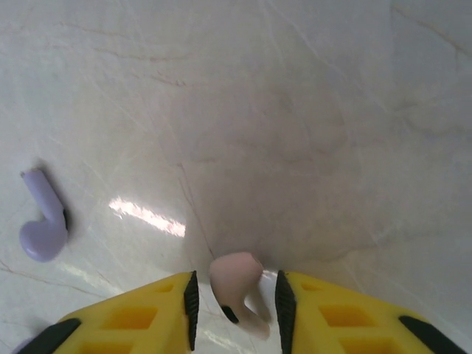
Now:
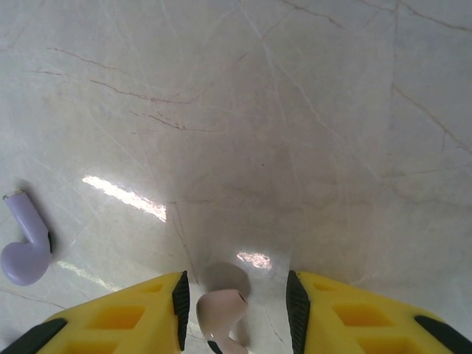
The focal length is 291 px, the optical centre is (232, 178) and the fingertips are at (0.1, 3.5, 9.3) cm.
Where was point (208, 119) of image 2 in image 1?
[206, 72]
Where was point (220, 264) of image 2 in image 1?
[232, 227]
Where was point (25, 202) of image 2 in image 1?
[41, 179]
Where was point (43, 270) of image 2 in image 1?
[60, 246]
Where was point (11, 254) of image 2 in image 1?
[29, 231]
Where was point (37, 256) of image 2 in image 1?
[54, 231]
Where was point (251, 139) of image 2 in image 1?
[251, 87]
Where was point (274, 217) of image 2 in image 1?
[283, 169]
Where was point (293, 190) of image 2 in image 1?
[298, 137]
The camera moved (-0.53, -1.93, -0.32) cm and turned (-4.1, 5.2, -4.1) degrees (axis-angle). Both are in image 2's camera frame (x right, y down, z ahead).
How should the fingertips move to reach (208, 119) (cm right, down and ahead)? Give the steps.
Match in image 1: (206, 72)
Lens distortion: small
Corrected for the turn = (206, 72) rotated by (4.1, -5.2, 4.1) degrees = (187, 44)
Parallax in y = 44 - 119 = -75 px
Pixels from centre = 44 - 178 = -134 px
Depth = (focal length * move down - pixels from centre * move ahead) / parallax = (291 * (-1.93) - (-134) * (-0.32)) / (-75) = (-561.63 - 42.88) / (-75) = -604.51 / (-75) = 8.1 cm
Right of the camera = (x - centre x) * depth / focal length = (208 - 232) * 8.1 / 291 = -0.7 cm
Down from the camera = (y - centre y) * depth / focal length = (119 - 178) * 8.1 / 291 = -1.6 cm
From the fingertips = (right, down, depth) - fingertips = (-0.7, -1.6, 8.1) - (0.1, 3.5, 9.3) = (-0.8, -5.1, -1.2) cm
If I closed now, would that point be between the fingertips? no
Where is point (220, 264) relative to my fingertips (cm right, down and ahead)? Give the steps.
Match in image 1: (232, 227)
Lens distortion: small
Corrected for the turn = (232, 227) rotated by (4.1, -5.2, 4.1) degrees = (203, 205)
Parallax in y = 205 - 264 = -59 px
Pixels from centre = 205 - 178 = 27 px
Depth = (focal length * move down - pixels from centre * move ahead) / parallax = (291 * (-1.93) - 27 * (-0.32)) / (-59) = (-561.63 - (-8.64)) / (-59) = -552.99 / (-59) = 9.4 cm
Right of the camera = (x - centre x) * depth / focal length = (220 - 232) * 9.4 / 291 = -0.4 cm
Down from the camera = (y - centre y) * depth / focal length = (264 - 178) * 9.4 / 291 = 2.8 cm
From the fingertips = (right, down, depth) - fingertips = (-0.4, 2.8, 9.4) - (0.1, 3.5, 9.3) = (-0.5, -0.7, 0.1) cm
If I closed now, would that point be between the fingertips? yes
